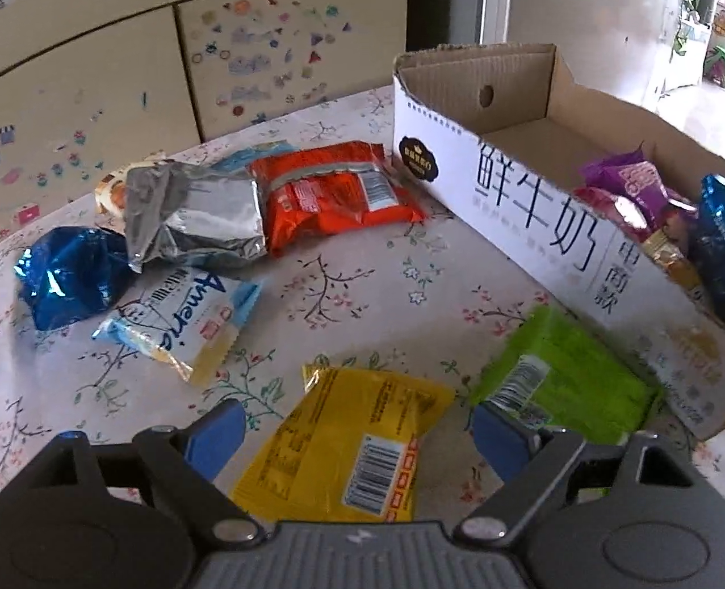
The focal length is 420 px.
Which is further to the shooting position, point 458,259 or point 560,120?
point 560,120

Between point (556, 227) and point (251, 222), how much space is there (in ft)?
0.543

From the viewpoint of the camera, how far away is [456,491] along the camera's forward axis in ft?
0.506

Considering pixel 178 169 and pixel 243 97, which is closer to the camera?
pixel 178 169

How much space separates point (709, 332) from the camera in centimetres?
13.7

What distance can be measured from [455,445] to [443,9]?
1.763 feet

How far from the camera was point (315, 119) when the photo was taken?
0.405 metres

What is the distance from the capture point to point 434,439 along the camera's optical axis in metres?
0.170

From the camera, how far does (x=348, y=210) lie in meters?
0.248

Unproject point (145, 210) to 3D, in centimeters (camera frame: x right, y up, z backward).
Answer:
(-12.2, 4.8, -21.2)

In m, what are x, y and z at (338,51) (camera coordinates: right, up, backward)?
(-0.026, 0.266, -0.409)

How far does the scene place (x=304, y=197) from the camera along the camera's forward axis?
24.4cm

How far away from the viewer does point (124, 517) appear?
55mm

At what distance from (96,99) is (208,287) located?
9.40 inches

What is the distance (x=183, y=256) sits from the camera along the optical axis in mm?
215

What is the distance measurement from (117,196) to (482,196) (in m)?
0.238

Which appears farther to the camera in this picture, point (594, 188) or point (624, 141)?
point (624, 141)

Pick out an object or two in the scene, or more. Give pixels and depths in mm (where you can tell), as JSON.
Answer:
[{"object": "open cardboard box", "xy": [533, 219], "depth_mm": 209}, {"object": "cream cabinet", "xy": [166, 71], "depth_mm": 316}, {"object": "light-blue packet", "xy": [184, 317], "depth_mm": 200}, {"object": "yellow packet", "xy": [359, 436]}]
